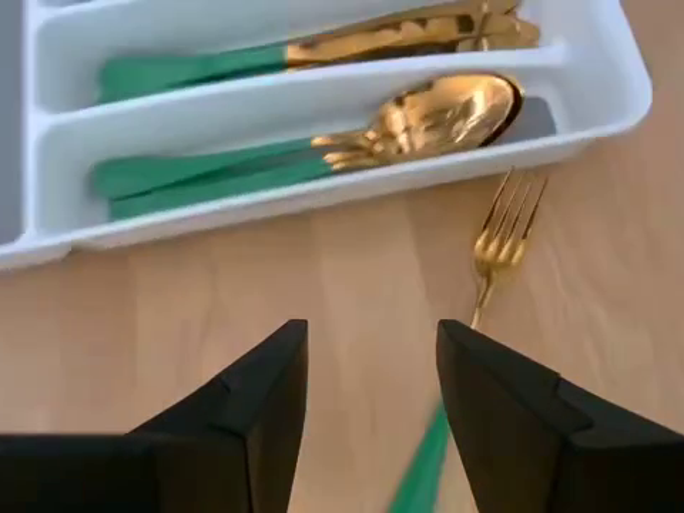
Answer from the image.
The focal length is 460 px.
**Tell me the distance between the camera and the spot at pixel 19,305.
A. 0.113 m
B. 0.225 m**
B

**How long would a straight line from the spot at pixel 281,386 to the spot at pixel 537,117 be?
A. 0.433 m
B. 0.876 m
C. 0.106 m
D. 0.214 m**
D

**Give the depth of the spot at pixel 265,395 relative to the camera.
A. 0.036 m
B. 0.067 m
C. 0.011 m
D. 0.020 m**
B

**closer to camera: the spot at pixel 403,275 or the spot at pixel 281,386?
A. the spot at pixel 403,275
B. the spot at pixel 281,386**
B

**The spot at pixel 499,265 — depth?
A. 0.219 m
B. 0.466 m
C. 0.103 m**
A

